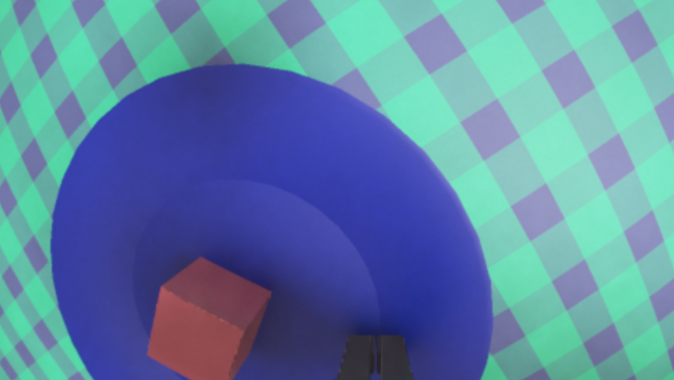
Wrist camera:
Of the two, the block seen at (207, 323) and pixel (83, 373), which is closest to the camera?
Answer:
The block seen at (207, 323).
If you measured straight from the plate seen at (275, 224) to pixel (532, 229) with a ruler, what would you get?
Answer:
108 mm.
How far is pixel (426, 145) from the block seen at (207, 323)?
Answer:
109 mm.
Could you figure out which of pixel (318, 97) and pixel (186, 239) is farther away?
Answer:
Pixel (186, 239).
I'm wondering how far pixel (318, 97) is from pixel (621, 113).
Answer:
127 mm.
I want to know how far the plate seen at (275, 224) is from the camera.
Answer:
174 mm.
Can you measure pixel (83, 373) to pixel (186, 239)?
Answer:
140 mm.
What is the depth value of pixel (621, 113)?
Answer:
147 mm.
